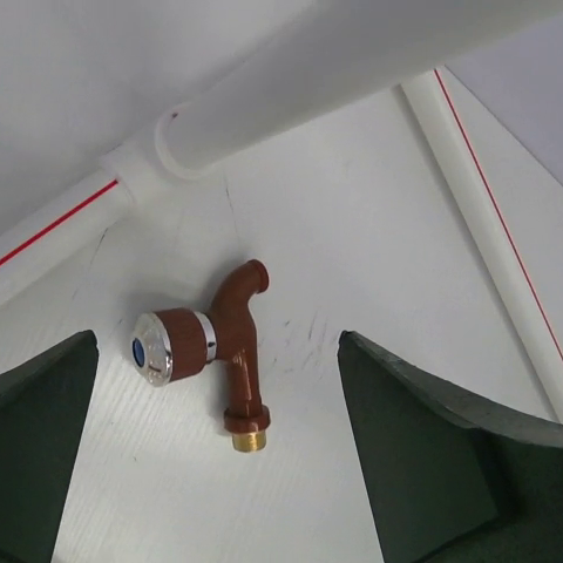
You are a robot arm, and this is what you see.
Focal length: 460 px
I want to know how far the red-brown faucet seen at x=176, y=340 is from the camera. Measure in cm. 23.1 cm
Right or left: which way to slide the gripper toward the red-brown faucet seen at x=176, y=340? left
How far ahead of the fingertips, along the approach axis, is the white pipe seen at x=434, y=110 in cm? 21.7 cm
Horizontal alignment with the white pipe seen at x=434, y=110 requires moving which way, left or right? right
